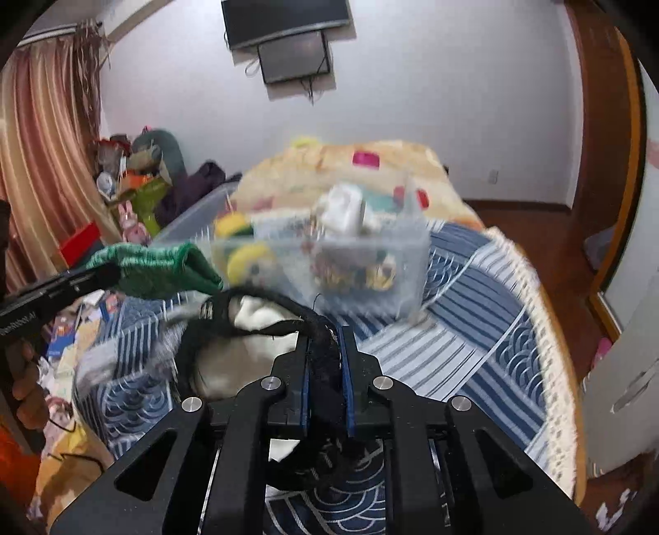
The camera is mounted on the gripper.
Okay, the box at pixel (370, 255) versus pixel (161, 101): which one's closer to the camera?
the box at pixel (370, 255)
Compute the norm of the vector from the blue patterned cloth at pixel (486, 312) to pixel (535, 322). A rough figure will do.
~51 mm
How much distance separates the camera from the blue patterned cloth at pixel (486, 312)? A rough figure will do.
~176 mm
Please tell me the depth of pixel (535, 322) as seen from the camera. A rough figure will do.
~157 mm
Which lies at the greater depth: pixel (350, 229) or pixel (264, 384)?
pixel (350, 229)
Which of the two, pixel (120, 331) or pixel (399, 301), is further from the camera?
pixel (120, 331)
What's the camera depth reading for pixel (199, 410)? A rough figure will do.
~61 mm
